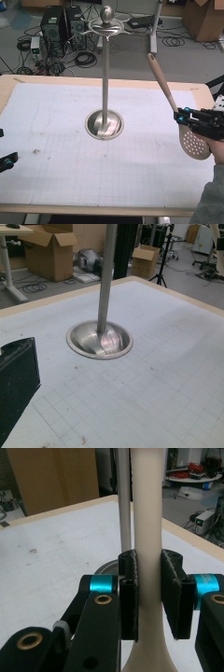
1. Would you say the slotted spoon at pixel column 145, row 541 or point column 182, row 540 is farther from the camera?
point column 182, row 540
2. From the camera's point of view, is point column 143, row 542 or point column 169, row 469 farther away?
point column 169, row 469
3. How far apart, point to point, are the slotted spoon at pixel column 145, row 541 and point column 143, row 542? (in m) Number only.
0.001
